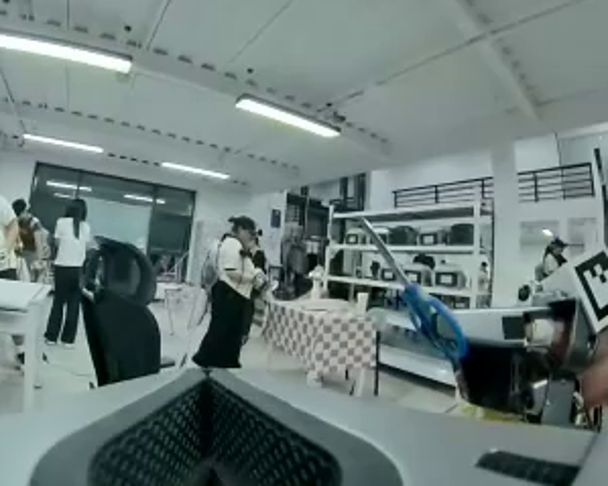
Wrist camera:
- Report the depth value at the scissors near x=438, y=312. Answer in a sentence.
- I'd say 0.25 metres.
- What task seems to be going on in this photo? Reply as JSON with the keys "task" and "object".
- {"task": "holding or handling scissors", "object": "blue-handled scissors"}
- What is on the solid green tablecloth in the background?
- The tablecloth is checkered, not solid green.
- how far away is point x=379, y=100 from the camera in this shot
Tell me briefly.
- Roughly 3.06 metres.
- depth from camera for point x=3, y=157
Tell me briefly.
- Close to 3.16 metres.
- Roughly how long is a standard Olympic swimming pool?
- 50 metres
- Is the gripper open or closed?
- It can't be told for sure, because the gripper's jaws aren't clearly visible in this photo.
